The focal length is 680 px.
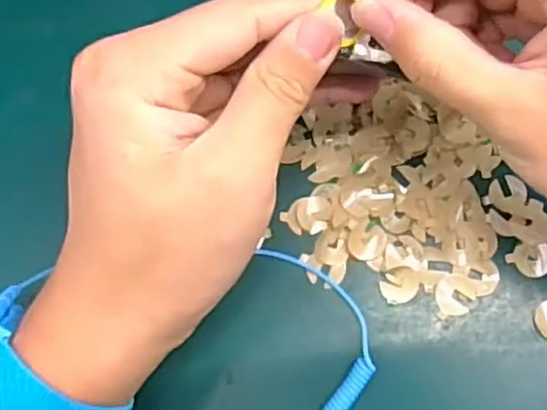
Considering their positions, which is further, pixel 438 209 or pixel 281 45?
pixel 438 209

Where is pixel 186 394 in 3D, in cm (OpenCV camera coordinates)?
(-3.5, 7.9, 31.2)

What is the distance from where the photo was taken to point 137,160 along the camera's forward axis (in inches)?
8.33

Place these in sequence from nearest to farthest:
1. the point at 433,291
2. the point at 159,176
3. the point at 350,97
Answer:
the point at 159,176, the point at 350,97, the point at 433,291

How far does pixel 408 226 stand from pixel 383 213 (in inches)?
0.50

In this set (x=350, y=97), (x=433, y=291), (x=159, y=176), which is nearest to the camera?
(x=159, y=176)

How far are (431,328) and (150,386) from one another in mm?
121

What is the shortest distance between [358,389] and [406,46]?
0.497 feet

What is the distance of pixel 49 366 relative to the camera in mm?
238

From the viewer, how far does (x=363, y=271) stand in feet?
1.018

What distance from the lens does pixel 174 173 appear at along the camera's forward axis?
213 mm

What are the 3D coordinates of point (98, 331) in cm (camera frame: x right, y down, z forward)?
(-5.3, 3.8, 23.3)

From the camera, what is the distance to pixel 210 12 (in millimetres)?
218

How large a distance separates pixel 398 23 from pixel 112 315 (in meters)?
0.129

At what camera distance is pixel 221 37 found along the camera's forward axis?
21.6cm

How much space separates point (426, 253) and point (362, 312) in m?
0.038

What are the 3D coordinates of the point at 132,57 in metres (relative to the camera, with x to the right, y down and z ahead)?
(-0.042, -0.045, 0.211)

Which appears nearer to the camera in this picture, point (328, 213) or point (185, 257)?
point (185, 257)

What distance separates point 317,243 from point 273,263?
2.1 centimetres

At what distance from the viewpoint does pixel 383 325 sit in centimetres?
30.5

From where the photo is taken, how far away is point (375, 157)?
0.317 metres

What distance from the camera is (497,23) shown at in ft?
0.816
